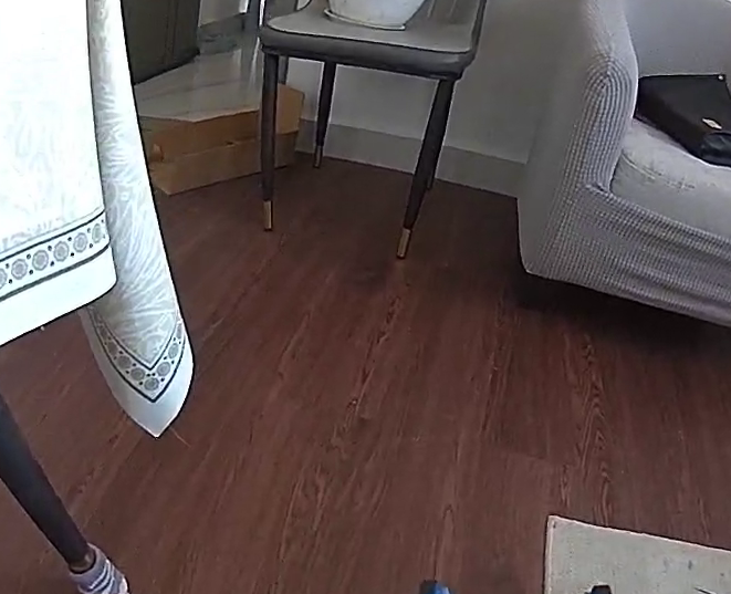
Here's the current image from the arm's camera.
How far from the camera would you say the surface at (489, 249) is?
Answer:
149.1 centimetres
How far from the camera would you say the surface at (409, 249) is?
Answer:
145.0 centimetres
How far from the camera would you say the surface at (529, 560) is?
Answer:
78.5 centimetres
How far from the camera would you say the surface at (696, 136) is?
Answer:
116.8 centimetres
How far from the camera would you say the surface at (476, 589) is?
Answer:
74.2 centimetres
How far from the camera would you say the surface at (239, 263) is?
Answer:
132.0 centimetres
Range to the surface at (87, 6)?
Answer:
35.6 centimetres
